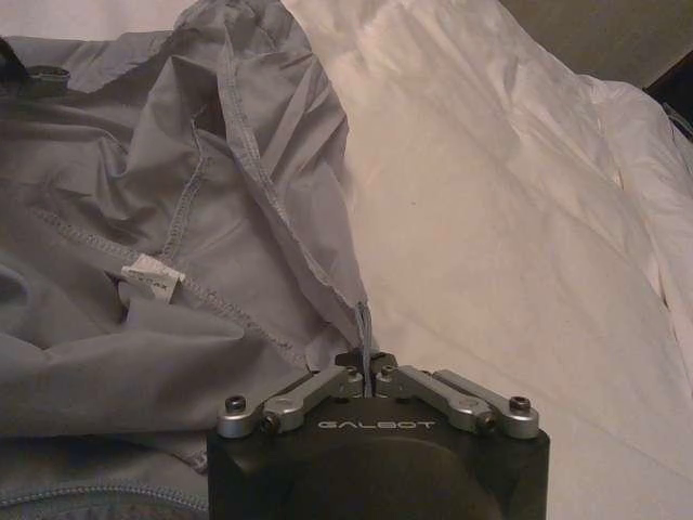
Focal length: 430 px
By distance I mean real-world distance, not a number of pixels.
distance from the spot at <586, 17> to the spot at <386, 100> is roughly 308.5 centimetres
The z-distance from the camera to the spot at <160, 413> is 18.3 centimetres.
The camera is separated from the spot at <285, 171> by 29.5 centimetres.
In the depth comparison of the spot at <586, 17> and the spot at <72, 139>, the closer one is the spot at <72, 139>.
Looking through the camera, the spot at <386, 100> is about 47.1 centimetres away.
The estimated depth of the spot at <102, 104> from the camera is 26.6 centimetres.
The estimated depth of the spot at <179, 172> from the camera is 26.1 centimetres.
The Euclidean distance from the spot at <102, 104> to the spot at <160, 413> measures 19.9 centimetres.
